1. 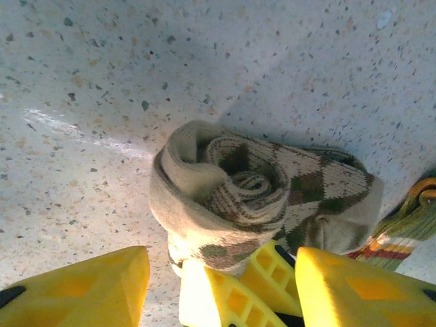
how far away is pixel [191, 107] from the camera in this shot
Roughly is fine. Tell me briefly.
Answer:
The depth is 12 centimetres.
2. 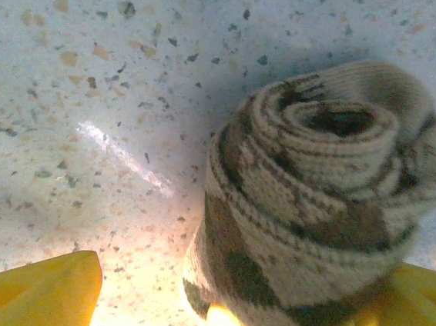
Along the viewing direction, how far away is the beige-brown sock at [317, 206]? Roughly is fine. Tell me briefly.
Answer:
I'd estimate 6 centimetres.
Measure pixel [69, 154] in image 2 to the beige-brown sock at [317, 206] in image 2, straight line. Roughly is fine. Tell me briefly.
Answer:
Approximately 7 centimetres.
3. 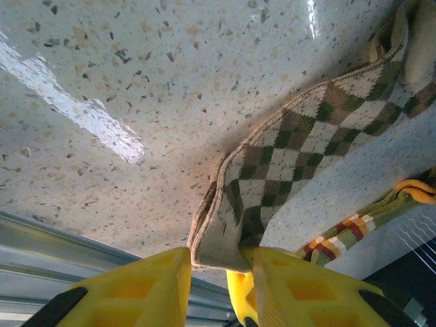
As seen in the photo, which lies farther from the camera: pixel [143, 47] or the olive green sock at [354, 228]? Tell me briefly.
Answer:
That would be the olive green sock at [354, 228].
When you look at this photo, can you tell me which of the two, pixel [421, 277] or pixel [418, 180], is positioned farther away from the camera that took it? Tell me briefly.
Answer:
Pixel [421, 277] is further away.
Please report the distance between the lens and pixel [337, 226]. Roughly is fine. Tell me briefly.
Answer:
Estimated at 31 centimetres.
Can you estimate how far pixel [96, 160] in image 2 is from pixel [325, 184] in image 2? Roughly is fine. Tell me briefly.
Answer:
approx 6 centimetres
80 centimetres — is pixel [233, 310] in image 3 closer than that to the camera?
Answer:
Yes
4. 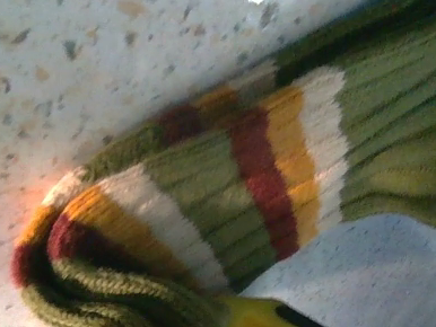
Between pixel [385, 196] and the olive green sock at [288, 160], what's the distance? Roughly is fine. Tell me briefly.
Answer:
Roughly 5 centimetres in a straight line.
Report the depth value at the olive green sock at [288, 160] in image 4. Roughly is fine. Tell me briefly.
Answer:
The olive green sock at [288, 160] in image 4 sits about 11 centimetres away.
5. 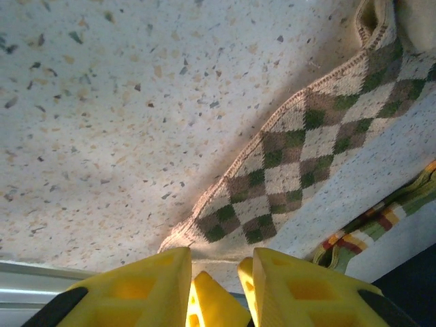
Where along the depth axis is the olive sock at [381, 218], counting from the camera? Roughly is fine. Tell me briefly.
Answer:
I'd estimate 27 centimetres.
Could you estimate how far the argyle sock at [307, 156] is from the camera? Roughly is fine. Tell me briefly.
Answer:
The argyle sock at [307, 156] sits about 14 centimetres away.
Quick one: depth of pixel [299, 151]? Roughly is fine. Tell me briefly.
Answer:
14 centimetres, roughly.
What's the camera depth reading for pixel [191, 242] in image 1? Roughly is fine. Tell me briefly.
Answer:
Pixel [191, 242] in image 1 sits about 12 centimetres away.
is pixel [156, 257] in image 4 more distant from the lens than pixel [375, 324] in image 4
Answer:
No
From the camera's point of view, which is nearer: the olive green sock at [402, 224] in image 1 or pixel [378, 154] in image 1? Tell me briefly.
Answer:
Going with pixel [378, 154] in image 1.
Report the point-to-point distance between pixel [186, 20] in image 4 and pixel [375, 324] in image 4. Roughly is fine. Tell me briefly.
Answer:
That's roughly 34 centimetres.
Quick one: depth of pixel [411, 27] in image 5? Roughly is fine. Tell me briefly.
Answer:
I'd estimate 10 centimetres.
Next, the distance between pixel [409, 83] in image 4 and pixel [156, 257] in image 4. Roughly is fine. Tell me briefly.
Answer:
Just about 8 centimetres.
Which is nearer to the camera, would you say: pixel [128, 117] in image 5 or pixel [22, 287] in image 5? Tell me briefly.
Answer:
Should be pixel [128, 117] in image 5.
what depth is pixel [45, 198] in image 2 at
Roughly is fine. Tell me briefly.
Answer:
I'd estimate 9 centimetres.
